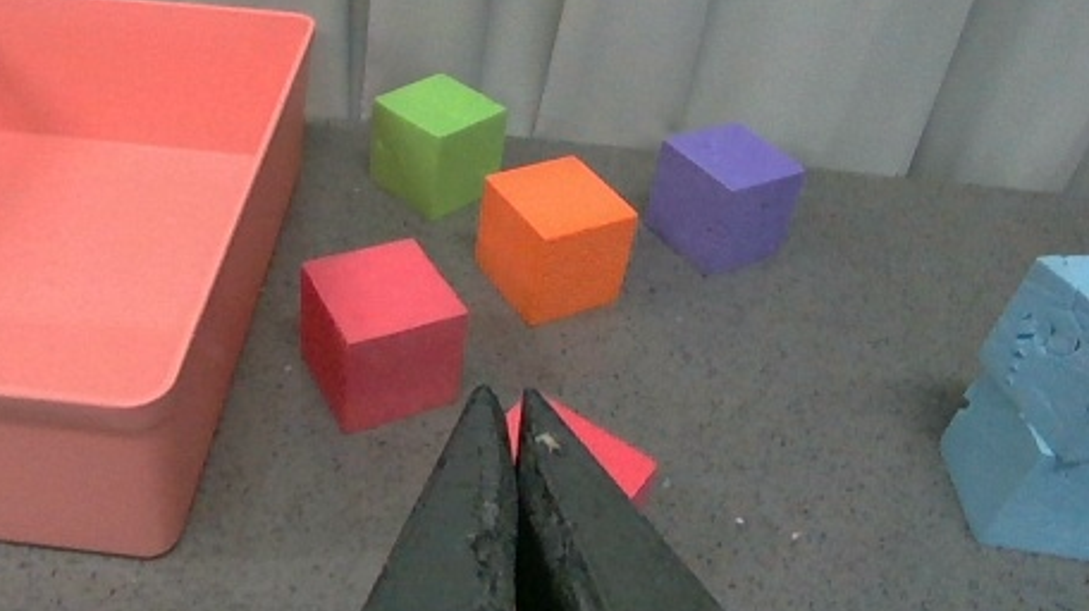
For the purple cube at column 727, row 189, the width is 8 centimeters.
